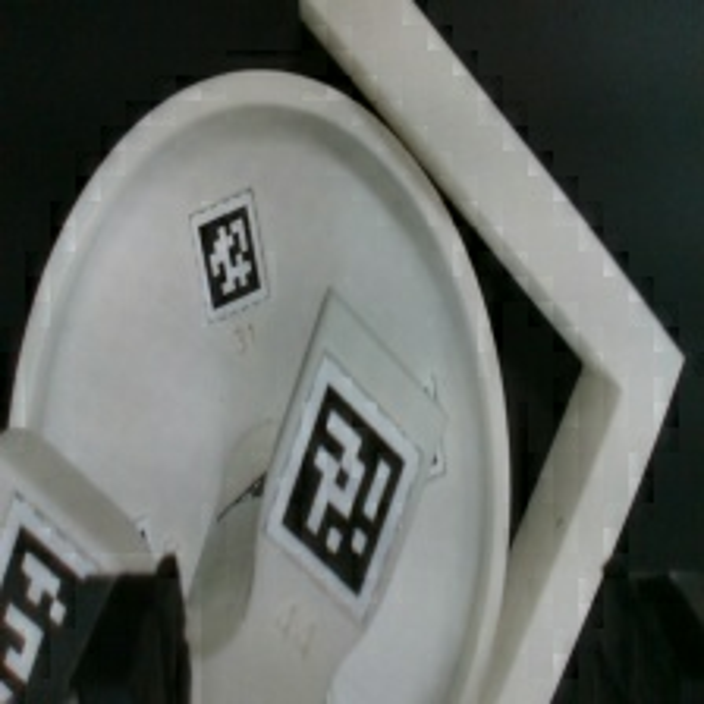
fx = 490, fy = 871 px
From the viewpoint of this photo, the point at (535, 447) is 23 cm away.
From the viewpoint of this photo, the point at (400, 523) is 11 cm away.
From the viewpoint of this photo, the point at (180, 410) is 20 cm away.
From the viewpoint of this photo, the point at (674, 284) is 23 cm away.
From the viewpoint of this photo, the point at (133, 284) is 20 cm away.
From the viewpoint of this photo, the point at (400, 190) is 19 cm away.
